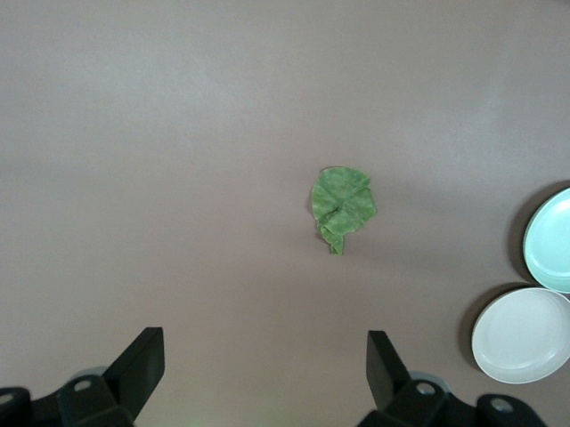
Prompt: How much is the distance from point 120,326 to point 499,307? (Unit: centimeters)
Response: 69.2

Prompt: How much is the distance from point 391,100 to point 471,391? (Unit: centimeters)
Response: 58.6

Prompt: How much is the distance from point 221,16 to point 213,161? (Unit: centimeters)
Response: 21.7

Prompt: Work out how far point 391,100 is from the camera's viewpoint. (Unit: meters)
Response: 0.549

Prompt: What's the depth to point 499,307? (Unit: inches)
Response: 24.5

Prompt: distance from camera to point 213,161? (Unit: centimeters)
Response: 56.3

